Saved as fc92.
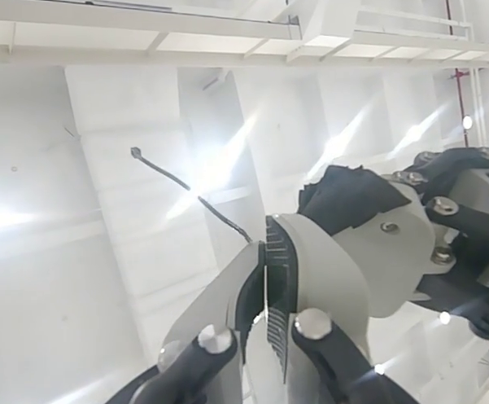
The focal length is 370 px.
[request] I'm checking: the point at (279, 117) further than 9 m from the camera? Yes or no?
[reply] No
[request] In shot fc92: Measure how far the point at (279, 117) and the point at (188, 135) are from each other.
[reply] ~1.55 m
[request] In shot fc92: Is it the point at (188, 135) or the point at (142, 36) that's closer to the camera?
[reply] The point at (142, 36)
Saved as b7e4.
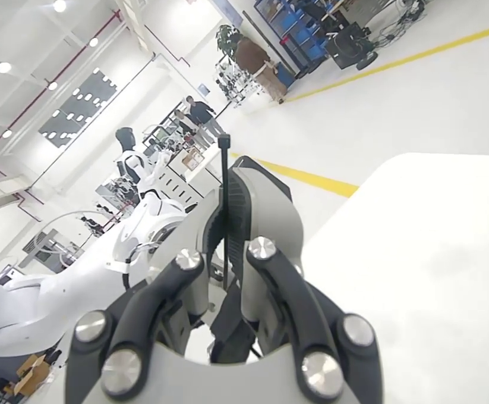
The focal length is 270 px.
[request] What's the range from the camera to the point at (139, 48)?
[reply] ~6.03 m
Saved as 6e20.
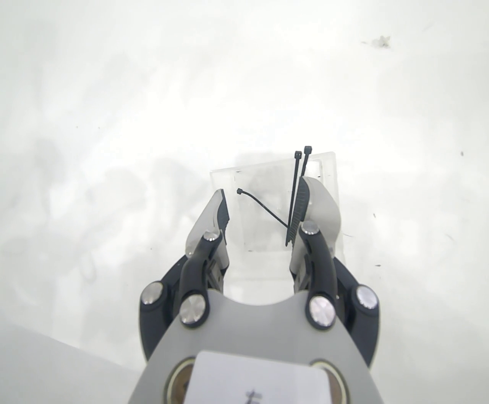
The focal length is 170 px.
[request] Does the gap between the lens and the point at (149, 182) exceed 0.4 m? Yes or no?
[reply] No
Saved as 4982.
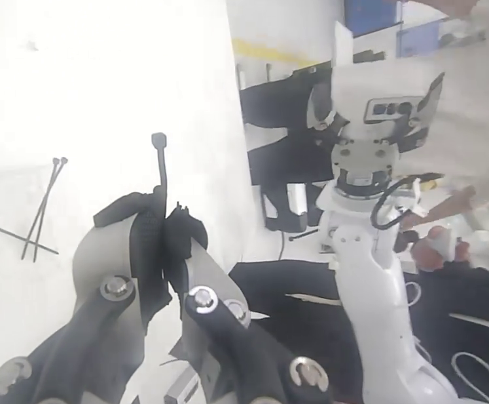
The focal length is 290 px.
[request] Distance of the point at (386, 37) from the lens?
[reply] ~4.70 m
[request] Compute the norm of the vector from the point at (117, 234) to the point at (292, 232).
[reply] ~2.69 m
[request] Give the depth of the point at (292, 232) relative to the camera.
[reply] ~2.74 m
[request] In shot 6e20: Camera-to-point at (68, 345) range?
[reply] ~0.24 m
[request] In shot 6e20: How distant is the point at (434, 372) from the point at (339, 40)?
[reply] ~0.31 m
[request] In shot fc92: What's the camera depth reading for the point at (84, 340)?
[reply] ~5.18 m
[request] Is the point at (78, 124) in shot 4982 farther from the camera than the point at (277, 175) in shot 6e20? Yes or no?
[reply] Yes
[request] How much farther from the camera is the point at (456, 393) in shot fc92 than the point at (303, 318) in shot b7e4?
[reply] 6.54 m
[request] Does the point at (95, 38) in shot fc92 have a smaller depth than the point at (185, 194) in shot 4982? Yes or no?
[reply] No
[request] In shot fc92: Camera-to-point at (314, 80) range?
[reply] ~6.41 m
